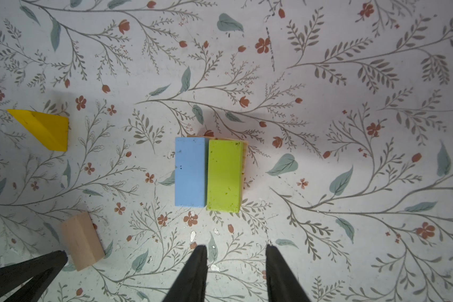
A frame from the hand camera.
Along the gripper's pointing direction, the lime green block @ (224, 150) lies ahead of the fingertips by 8 cm.
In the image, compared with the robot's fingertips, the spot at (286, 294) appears lower.
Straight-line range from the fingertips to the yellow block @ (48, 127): 26 cm.
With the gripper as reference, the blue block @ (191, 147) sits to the left.
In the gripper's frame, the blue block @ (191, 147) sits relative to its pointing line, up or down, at 2 cm up.
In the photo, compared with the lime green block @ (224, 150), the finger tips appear lower.
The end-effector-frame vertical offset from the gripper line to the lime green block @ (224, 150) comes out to 2 cm up.
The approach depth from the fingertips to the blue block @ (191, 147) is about 9 cm.
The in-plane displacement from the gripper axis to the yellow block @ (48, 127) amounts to 22 cm left and 2 cm up.
